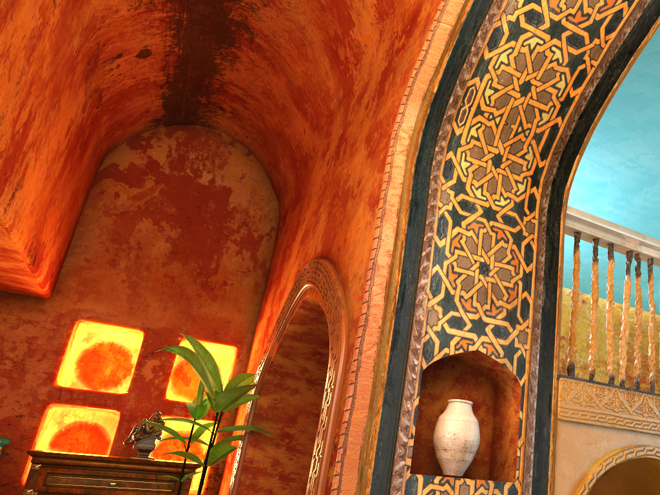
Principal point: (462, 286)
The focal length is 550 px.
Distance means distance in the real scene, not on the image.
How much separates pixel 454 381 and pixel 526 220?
1.08 meters

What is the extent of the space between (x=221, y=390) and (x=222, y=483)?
1278mm

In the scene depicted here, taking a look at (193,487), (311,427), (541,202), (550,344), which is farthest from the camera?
(193,487)

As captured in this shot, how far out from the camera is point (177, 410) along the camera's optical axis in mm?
6054

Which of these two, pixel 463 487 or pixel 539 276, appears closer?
pixel 463 487

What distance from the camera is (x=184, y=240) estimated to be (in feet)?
21.3

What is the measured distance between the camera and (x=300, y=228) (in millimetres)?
5551

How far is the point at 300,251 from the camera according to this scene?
17.3 ft

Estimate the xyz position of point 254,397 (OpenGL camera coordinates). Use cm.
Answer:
(-195, -104, -518)

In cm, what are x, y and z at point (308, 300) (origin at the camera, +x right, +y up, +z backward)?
(-128, -12, -459)

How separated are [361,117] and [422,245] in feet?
5.99

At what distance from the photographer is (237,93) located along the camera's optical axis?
6.23 m

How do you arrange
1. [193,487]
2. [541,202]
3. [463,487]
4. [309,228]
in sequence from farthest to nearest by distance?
[193,487]
[309,228]
[541,202]
[463,487]

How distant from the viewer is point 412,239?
2.95 metres

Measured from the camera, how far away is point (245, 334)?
21.6 feet

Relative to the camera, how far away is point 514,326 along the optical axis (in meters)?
3.16

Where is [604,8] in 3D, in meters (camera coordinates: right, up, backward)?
(0.77, 1.56, -3.08)

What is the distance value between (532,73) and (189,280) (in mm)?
4955

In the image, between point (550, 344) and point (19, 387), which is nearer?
point (550, 344)

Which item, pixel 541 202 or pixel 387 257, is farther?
pixel 541 202

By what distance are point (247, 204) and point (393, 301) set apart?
4.92m

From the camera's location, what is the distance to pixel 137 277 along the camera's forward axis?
20.2 feet

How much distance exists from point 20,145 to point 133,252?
2.77 metres
